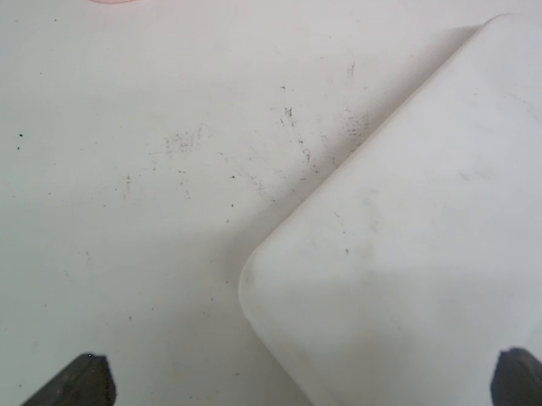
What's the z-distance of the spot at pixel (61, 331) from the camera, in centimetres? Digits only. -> 19.2
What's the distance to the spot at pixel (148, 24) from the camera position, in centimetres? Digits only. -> 28.3
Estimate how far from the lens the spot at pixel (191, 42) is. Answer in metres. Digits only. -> 0.268
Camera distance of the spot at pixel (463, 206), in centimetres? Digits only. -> 15.8
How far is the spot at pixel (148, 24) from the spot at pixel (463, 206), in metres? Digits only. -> 0.239
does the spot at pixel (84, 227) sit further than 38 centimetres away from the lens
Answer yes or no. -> no
